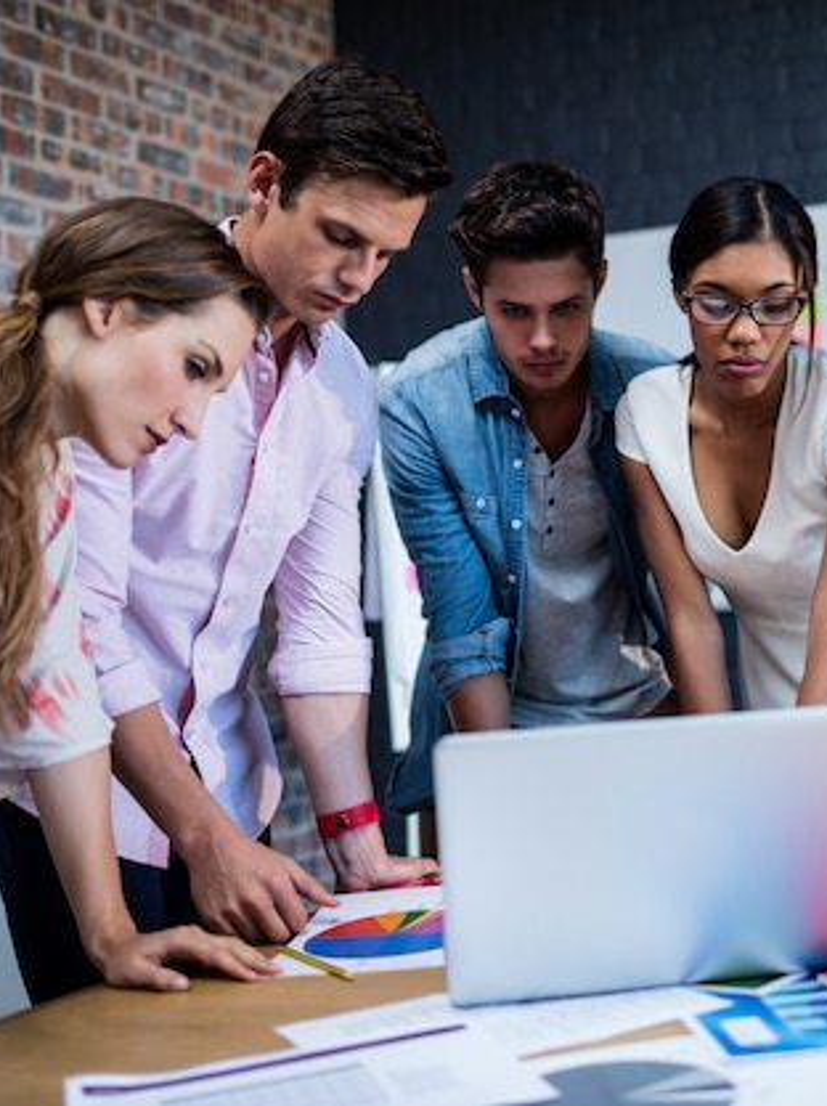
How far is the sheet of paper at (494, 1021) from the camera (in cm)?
111.6
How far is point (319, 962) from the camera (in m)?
1.337
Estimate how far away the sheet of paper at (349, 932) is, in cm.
142.5
